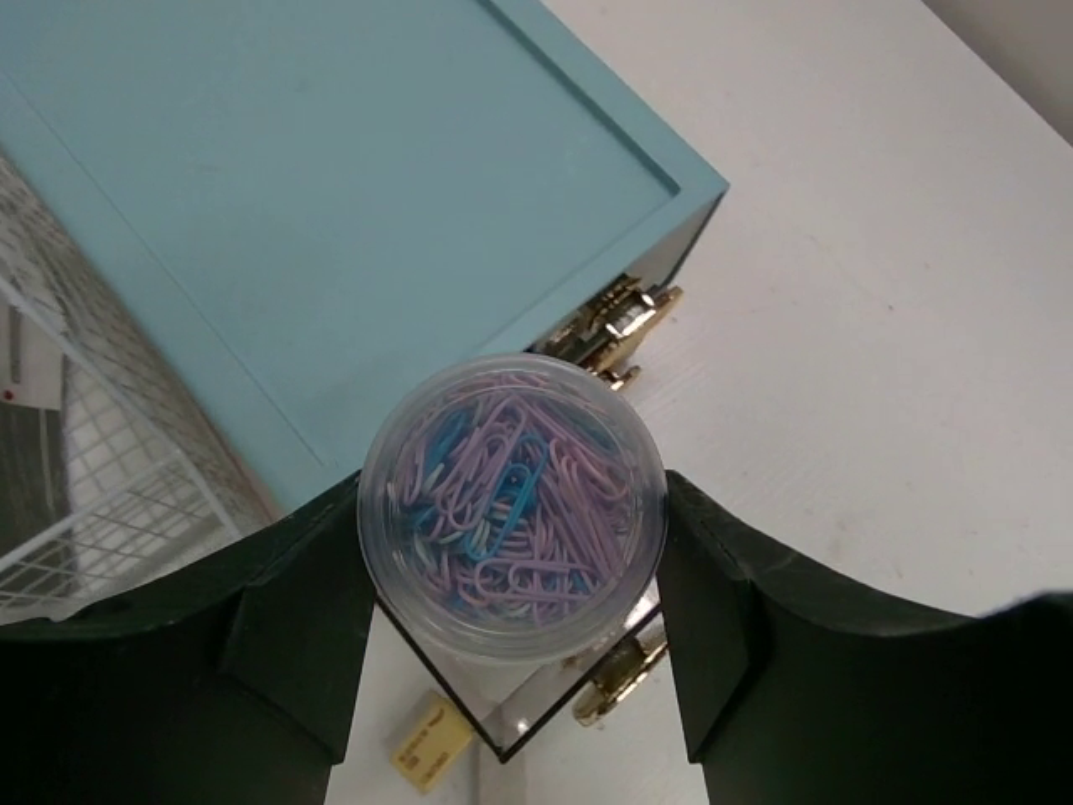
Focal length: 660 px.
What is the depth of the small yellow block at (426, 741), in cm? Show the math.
Physical size ~ 2.2 cm
Edge pixels: (411, 731), (454, 760)
Size in the image = sqrt((454 - 411)**2 + (760 - 731)**2) = 52 px
Distance = focal length * physical size / size in the image = 660 * 2.2 / 52 = 27.9 cm
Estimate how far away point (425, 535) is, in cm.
12.9
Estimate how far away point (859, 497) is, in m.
0.33
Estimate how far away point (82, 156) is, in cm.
19.0
